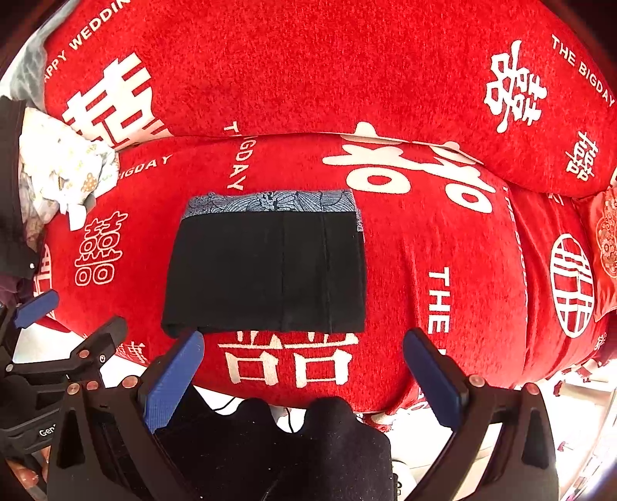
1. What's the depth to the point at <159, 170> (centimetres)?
44.6 centimetres
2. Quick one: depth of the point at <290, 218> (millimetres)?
311 millimetres
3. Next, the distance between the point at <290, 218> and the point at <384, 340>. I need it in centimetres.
22.1 centimetres
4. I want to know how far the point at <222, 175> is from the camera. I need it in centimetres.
42.6 centimetres
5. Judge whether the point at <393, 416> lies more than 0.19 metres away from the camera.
Yes
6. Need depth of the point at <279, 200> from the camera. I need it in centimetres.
31.6 centimetres
